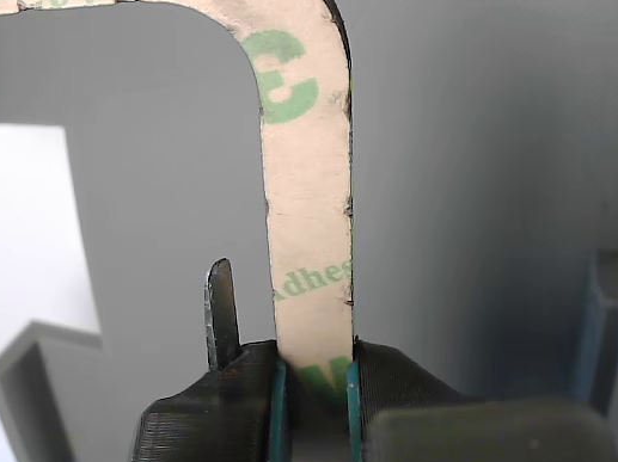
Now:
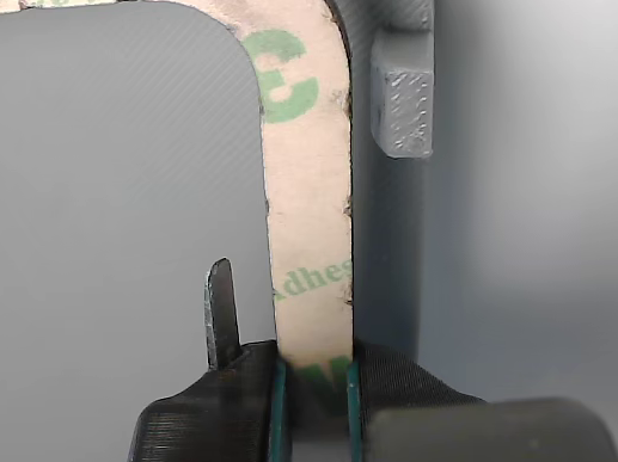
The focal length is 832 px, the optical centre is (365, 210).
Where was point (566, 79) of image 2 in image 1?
out of view
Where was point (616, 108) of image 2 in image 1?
out of view
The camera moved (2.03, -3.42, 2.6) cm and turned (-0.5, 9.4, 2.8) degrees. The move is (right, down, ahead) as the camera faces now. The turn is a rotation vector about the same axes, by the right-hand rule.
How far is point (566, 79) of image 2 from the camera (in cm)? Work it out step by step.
Same point in image 1: out of view, so can't triangulate
Depth by eye ~ 17.3 cm
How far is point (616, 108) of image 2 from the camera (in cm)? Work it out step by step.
Same point in image 1: out of view, so can't triangulate
Depth by eye ~ 17.6 cm
